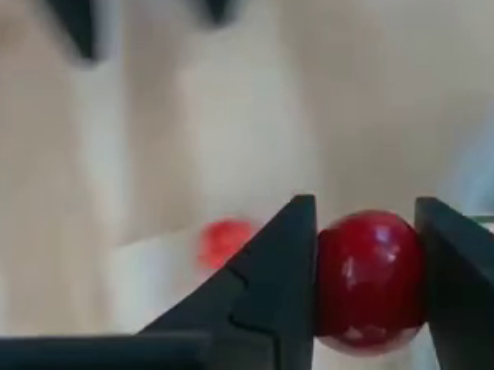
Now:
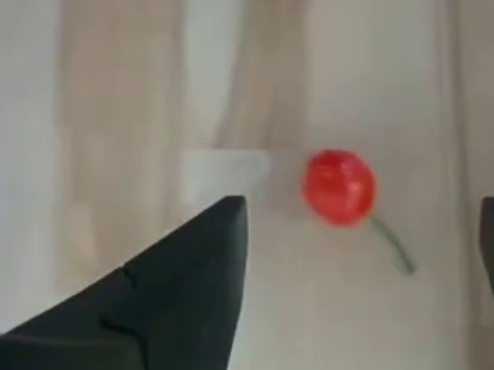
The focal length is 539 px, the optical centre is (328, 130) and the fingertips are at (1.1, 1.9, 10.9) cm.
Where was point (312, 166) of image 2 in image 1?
[208, 237]
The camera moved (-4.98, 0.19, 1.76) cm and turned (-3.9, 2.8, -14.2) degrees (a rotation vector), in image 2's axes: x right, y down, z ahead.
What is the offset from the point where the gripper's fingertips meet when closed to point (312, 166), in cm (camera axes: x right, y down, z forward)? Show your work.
In image 1: (208, 237)
Lens distortion: small
Corrected for the turn = (208, 237) rotated by (3.9, -2.8, 14.2) degrees = (163, 165)
Parallax in x = 163 - 312 = -149 px
Pixels from centre = 163 - 328 = -165 px
Depth = (focal length * move right - pixels from centre * move ahead) / parallax = (539 * (-4.98) - (-165) * 1.76) / (-149) = (-2684.22 - (-290.4)) / (-149) = -2393.82 / (-149) = 16.1 cm
Right of the camera = (x - centre x) * depth / focal length = (312 - 328) * 16.1 / 539 = -0.5 cm
Down from the camera = (y - centre y) * depth / focal length = (166 - 130) * 16.1 / 539 = 1.1 cm
From the fingertips = (right, down, depth) - fingertips = (-0.5, 1.1, 16.1) - (1.1, 1.9, 10.9) = (-1.6, -0.8, 5.2) cm
Between the fingers? no
